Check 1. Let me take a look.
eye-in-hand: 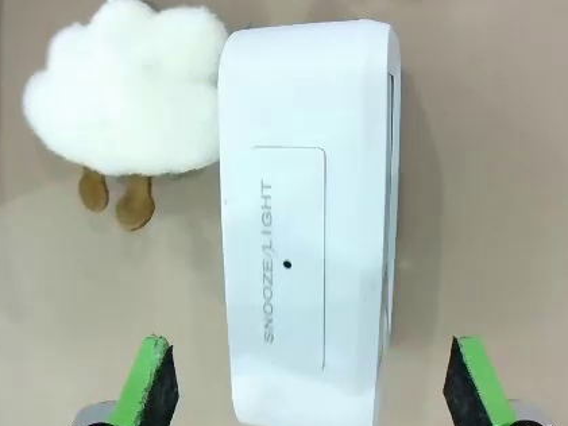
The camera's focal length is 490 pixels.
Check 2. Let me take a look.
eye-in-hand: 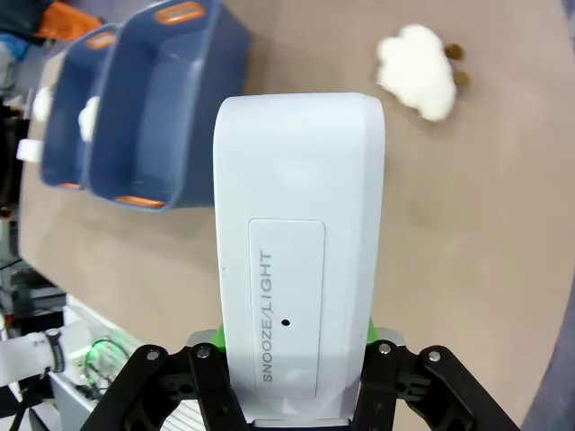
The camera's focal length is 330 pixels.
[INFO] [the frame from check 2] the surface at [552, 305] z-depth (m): 0.25
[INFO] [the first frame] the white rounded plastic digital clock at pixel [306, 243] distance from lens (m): 0.13
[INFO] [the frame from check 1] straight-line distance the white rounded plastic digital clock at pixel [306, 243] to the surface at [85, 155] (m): 0.11
